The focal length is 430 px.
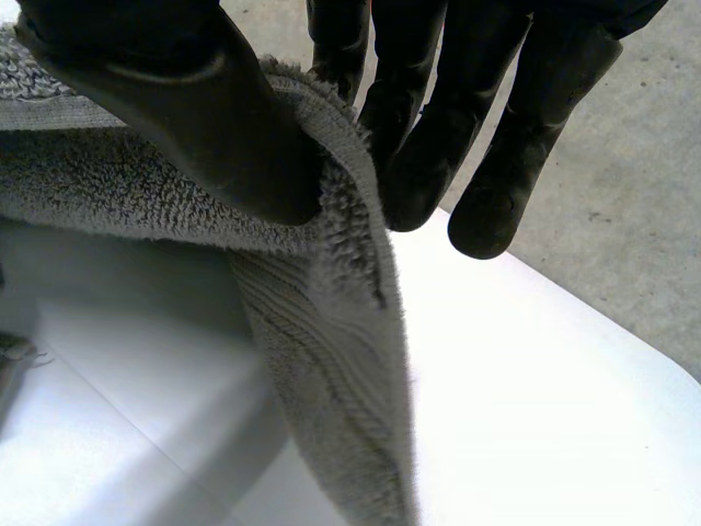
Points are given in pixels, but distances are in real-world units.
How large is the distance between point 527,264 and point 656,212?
168 millimetres

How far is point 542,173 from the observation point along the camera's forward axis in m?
0.585

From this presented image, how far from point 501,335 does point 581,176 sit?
0.267 meters

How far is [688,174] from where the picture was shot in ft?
1.696

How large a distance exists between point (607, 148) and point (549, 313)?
22.4cm

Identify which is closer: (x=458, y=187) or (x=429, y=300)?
(x=429, y=300)

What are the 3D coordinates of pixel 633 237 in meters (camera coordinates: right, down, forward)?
(0.377, -0.029, 0.562)

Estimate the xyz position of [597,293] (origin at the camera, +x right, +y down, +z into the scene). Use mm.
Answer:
(353, 47, 603)

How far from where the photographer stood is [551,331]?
505mm

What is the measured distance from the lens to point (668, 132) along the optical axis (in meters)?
0.513

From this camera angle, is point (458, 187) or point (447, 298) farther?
point (458, 187)

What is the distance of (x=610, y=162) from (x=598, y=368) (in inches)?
10.37

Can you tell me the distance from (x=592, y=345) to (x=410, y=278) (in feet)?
0.776

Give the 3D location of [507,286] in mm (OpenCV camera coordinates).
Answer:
(207, 35, 555)

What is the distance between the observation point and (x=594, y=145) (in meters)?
0.549

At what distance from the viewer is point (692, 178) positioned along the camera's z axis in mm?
516

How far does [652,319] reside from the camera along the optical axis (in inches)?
22.95

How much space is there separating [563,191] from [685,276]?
0.609 ft

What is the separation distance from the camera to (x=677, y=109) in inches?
19.79

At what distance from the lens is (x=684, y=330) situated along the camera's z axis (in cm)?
57.0
